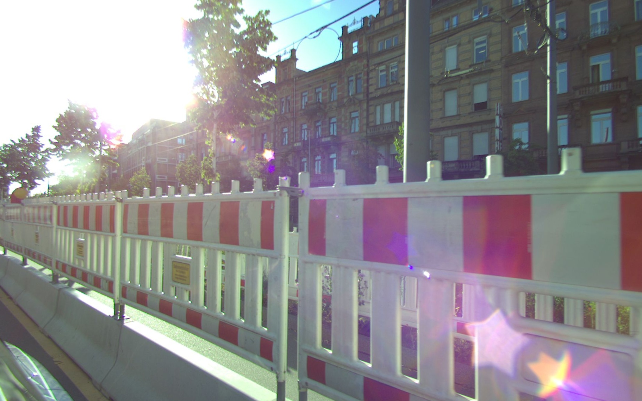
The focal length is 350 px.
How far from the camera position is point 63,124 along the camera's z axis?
47.4 feet

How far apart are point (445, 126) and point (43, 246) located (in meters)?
29.2

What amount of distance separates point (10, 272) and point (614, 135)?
2946 centimetres

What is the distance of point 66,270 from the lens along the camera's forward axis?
845cm

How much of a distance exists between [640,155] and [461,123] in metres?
11.3

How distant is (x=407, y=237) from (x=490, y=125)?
18.2 metres

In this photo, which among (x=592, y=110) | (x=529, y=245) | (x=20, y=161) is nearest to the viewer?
(x=529, y=245)

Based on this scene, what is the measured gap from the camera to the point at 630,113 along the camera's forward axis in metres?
21.9

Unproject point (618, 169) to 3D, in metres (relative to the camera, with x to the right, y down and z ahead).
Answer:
(18.62, -1.87, 22.12)

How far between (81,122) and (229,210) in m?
37.6

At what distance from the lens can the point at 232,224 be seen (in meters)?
40.5

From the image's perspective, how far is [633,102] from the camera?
21787 mm

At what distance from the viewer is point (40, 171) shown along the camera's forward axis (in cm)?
2129

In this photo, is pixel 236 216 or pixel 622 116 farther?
pixel 236 216

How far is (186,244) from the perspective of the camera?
22.6ft

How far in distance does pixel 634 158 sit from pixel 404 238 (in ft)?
59.9

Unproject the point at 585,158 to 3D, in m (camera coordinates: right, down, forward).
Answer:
(17.10, -2.63, 22.86)

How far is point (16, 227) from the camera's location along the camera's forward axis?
6.35 meters

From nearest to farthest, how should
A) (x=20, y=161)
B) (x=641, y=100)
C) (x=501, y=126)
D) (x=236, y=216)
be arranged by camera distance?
(x=20, y=161)
(x=641, y=100)
(x=501, y=126)
(x=236, y=216)

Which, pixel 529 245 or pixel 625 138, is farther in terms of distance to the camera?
pixel 625 138

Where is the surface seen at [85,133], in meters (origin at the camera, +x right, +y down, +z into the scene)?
(-9.34, -2.59, 13.86)

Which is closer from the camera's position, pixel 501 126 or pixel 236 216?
pixel 501 126

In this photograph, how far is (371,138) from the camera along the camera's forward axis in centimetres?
3301
